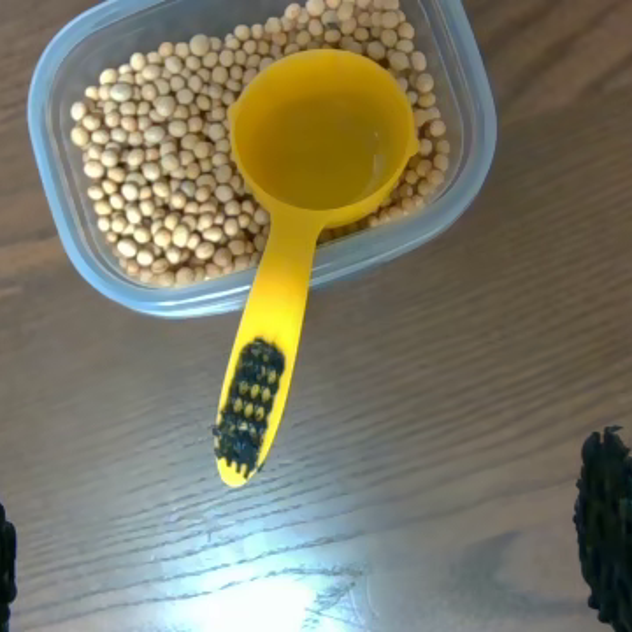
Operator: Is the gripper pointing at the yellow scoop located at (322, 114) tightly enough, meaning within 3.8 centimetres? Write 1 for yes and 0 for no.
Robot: 0
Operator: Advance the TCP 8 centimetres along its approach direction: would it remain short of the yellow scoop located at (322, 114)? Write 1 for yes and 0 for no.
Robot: 1
